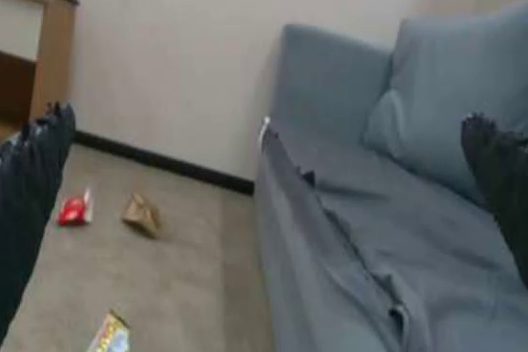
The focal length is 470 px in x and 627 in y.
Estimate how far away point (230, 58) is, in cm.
195.5
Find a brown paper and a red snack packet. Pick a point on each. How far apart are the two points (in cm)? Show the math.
Brown paper: pixel (141, 215), depth ≈ 138.6 cm
Red snack packet: pixel (78, 207), depth ≈ 132.6 cm
Gap in the image plane ≈ 17.1 cm
Depth gap = 138.6 - 132.6 = 6.0 cm
Total distance = sqrt(gap in the image plane^2 + depth gap^2) = sqrt(17.1^2 + 6.0^2) = 18.1 cm
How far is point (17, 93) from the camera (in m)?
1.840
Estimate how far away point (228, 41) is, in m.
1.948
